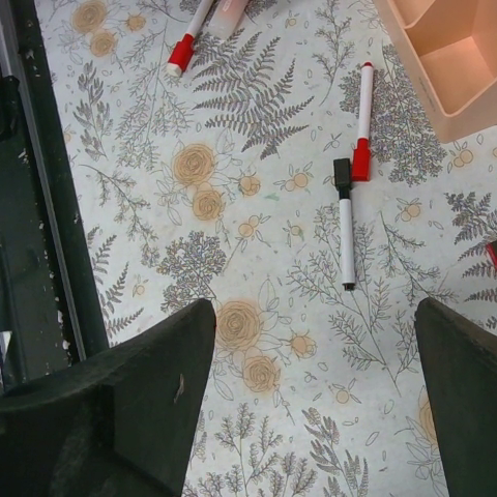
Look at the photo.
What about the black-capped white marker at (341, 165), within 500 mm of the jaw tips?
yes
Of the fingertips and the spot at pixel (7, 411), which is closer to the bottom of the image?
the spot at pixel (7, 411)
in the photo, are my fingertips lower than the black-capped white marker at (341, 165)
yes
